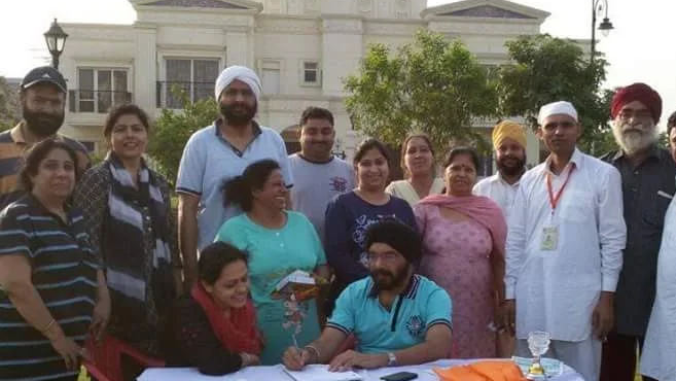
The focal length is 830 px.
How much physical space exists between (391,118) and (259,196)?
21.4 metres

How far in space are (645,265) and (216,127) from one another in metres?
2.68

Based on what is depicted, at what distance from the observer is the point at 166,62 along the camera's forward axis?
34815 mm

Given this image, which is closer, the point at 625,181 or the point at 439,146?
the point at 625,181

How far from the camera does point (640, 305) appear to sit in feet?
15.8

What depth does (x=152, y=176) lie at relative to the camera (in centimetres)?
471

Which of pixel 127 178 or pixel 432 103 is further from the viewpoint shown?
pixel 432 103

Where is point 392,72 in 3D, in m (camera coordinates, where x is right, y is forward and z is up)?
(1.66, 25.30, 3.56)

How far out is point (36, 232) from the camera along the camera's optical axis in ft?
12.4

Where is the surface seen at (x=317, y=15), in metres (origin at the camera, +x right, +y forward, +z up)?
(-0.84, 35.41, 7.31)

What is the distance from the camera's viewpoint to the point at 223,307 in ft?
13.6

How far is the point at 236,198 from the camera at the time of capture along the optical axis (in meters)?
4.68

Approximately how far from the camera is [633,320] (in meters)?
4.83

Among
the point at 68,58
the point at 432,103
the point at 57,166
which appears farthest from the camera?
the point at 68,58

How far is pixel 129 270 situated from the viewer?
4328 mm

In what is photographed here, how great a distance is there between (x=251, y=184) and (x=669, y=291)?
7.71ft

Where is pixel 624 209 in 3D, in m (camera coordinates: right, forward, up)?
(1.74, 4.96, -0.11)

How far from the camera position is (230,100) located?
4.98m

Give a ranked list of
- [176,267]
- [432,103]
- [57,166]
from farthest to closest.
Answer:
1. [432,103]
2. [176,267]
3. [57,166]

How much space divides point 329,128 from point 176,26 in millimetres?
30618

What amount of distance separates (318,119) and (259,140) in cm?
53

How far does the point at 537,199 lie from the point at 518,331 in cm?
80

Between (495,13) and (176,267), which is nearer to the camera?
(176,267)
